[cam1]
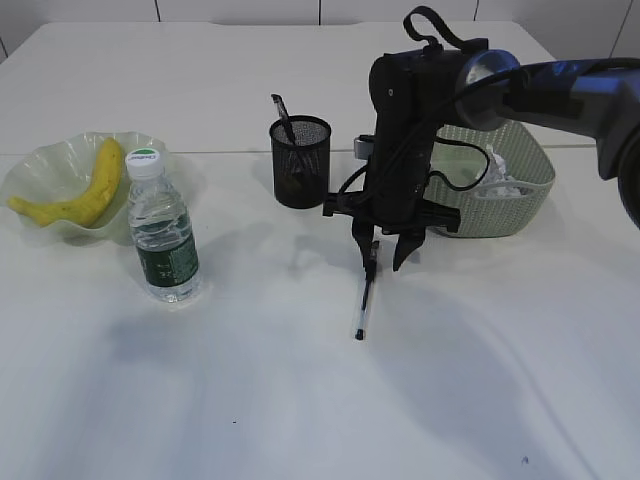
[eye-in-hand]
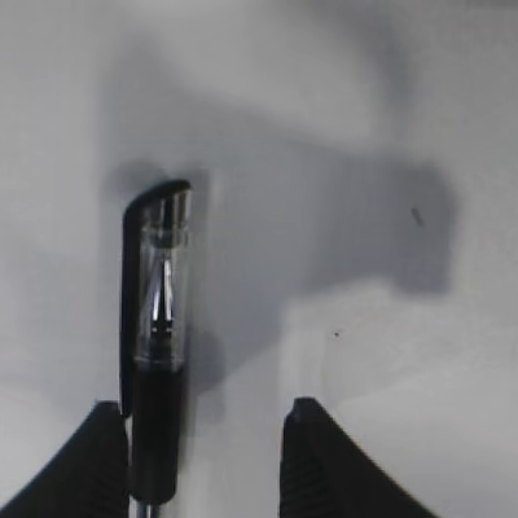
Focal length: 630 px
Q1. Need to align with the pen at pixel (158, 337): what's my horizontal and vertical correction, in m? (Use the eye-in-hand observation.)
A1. left 0.008, then up 0.012

